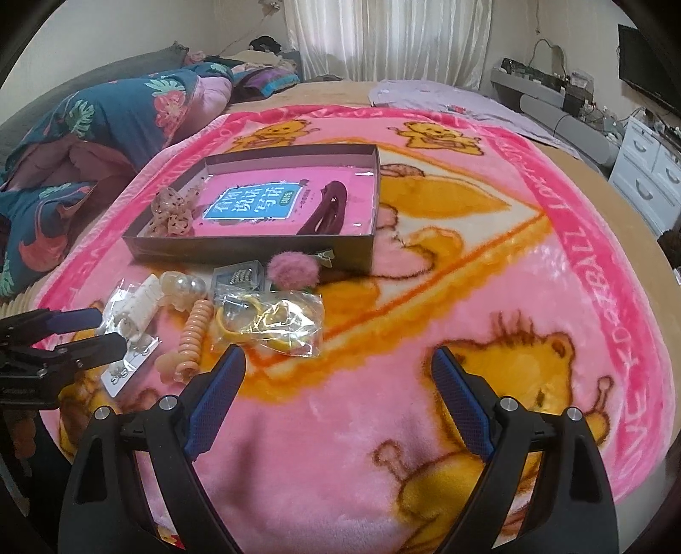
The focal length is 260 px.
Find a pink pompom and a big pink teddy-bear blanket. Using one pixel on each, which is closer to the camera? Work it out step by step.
Pink pompom: at (289, 270), depth ≈ 19.7 cm
Big pink teddy-bear blanket: at (339, 451), depth ≈ 13.0 cm
Comparison: 13.0 < 19.7
Closer: big pink teddy-bear blanket
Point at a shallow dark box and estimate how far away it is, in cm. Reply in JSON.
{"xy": [353, 251], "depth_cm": 21.1}
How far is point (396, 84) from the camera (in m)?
1.13
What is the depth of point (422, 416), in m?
0.14
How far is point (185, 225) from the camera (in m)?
0.27
